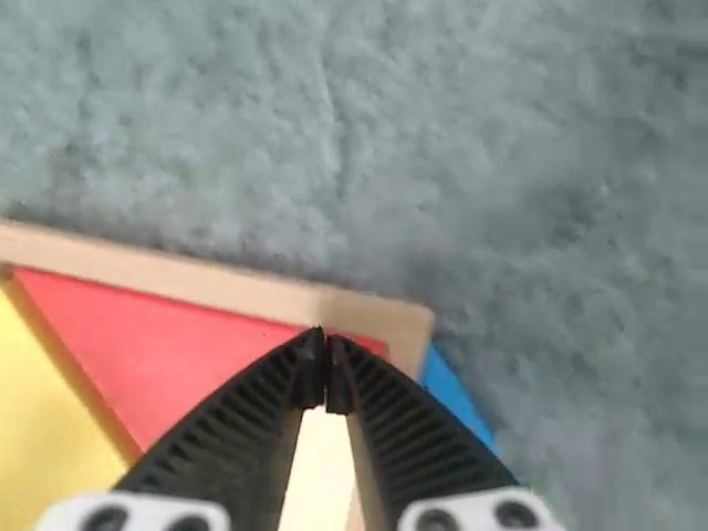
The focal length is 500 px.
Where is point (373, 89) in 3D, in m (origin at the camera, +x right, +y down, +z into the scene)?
(0.002, -0.045, 0.126)

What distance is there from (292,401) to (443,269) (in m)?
0.052

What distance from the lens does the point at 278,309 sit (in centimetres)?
12.4

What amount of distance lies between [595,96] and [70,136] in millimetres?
135

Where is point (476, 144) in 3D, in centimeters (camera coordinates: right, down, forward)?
(2.8, -3.1, 12.6)

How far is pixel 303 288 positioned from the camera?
12.4 centimetres

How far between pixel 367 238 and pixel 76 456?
0.095 metres

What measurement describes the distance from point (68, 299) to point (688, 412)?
16.4 cm

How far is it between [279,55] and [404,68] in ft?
0.104

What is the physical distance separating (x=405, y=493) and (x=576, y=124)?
9.6 centimetres

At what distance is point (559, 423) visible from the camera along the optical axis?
13.4cm

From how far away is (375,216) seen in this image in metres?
0.130

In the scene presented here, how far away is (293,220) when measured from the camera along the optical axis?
13.1 cm

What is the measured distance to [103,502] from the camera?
0.231 ft

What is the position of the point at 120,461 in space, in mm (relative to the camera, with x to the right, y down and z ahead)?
(-64, 51, 130)

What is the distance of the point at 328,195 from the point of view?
0.130 meters

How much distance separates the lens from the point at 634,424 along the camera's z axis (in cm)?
13.3

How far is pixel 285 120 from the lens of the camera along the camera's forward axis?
0.420 ft
